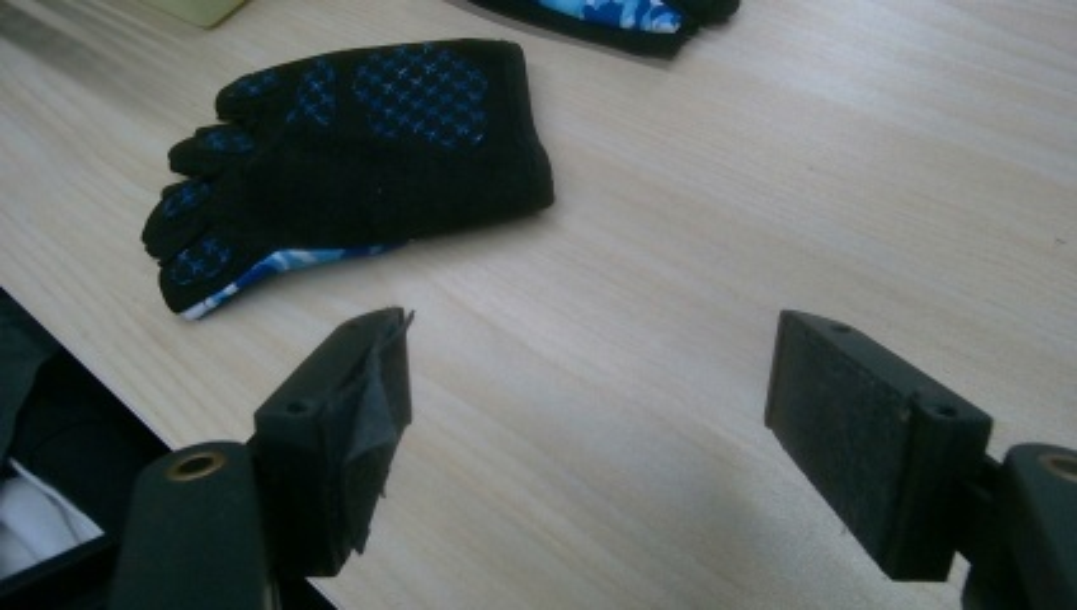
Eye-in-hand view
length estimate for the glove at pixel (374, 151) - 4.8 inches
